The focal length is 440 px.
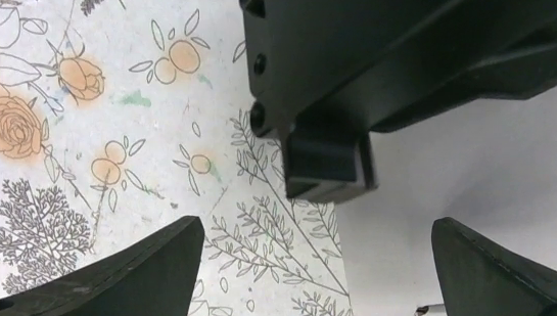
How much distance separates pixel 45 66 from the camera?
0.185 m

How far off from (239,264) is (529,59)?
0.143 m

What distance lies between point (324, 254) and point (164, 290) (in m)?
0.089

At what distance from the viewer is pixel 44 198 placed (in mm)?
203

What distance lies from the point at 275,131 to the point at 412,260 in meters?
0.137

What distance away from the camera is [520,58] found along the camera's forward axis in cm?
9.6

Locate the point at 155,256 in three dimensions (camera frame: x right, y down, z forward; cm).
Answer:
(-2.9, 2.4, 10.8)

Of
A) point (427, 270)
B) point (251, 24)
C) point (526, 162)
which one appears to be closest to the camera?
point (251, 24)

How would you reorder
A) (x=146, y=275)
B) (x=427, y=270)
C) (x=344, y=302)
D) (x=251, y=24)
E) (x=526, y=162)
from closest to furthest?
1. (x=251, y=24)
2. (x=146, y=275)
3. (x=526, y=162)
4. (x=427, y=270)
5. (x=344, y=302)

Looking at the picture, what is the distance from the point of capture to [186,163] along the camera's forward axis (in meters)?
0.188

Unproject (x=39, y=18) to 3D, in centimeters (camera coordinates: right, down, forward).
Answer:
(-9.2, -5.4, 18.0)

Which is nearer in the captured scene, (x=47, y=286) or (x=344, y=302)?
(x=47, y=286)

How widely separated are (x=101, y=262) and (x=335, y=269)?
112 mm

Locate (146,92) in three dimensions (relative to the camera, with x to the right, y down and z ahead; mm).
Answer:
(-52, -26, 182)

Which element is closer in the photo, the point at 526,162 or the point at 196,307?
the point at 526,162

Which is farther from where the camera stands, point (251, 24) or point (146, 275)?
point (146, 275)

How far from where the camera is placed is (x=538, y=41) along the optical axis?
85mm

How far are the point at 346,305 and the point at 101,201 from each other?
0.117m

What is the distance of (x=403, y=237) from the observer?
171 mm

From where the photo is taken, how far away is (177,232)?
12.5 centimetres

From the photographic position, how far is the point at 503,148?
0.150 meters

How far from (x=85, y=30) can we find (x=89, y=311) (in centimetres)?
13.2

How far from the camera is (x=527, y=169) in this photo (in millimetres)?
150
